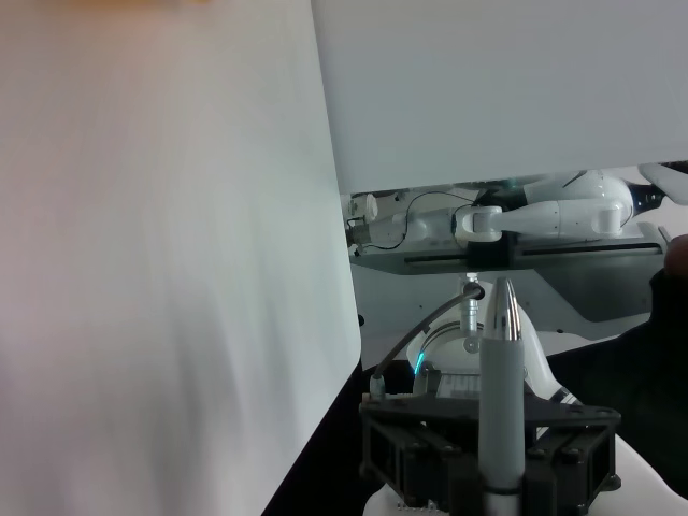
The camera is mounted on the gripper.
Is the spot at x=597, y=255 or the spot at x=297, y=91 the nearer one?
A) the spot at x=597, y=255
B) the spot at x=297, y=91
B
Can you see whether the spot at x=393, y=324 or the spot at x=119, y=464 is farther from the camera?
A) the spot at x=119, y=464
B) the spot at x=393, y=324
B
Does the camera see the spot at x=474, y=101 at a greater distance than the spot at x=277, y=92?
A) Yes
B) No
A
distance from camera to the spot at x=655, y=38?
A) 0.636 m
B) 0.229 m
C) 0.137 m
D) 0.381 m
A
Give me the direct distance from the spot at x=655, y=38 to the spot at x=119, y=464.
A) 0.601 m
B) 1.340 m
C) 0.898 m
A
